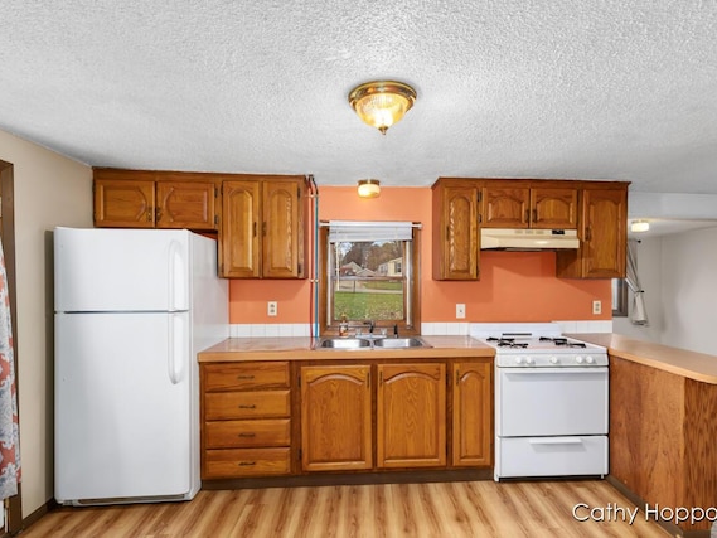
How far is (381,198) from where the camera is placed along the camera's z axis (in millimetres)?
3428

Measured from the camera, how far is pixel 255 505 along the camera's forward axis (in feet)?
8.35

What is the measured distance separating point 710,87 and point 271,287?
9.66 feet

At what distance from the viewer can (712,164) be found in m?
2.67

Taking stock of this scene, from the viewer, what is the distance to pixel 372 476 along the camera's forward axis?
2.78 metres

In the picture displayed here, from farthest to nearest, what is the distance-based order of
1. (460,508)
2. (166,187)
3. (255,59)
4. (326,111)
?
(166,187), (460,508), (326,111), (255,59)

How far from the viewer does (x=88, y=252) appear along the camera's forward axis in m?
2.48

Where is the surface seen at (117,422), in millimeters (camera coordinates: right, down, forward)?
(-1441, 923, 2495)

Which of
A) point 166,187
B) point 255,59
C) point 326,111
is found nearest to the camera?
point 255,59

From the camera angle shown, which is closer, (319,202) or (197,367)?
(197,367)

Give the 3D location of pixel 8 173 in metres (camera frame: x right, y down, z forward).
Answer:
(-1.86, -0.51, 2.24)

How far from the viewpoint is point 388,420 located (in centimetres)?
274

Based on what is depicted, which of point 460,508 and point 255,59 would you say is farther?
point 460,508

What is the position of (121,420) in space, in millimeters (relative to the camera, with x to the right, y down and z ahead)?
(-1419, 909, 2496)

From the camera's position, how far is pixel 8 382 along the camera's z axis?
2.09 m

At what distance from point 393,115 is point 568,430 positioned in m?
2.37

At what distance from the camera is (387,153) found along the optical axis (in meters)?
2.55

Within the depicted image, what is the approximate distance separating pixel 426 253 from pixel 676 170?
1908 mm

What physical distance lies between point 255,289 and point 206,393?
954mm

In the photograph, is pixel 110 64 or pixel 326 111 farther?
pixel 326 111

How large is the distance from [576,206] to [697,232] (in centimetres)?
376

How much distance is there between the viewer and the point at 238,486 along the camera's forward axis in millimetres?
2742

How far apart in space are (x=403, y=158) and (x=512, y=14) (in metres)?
1.45
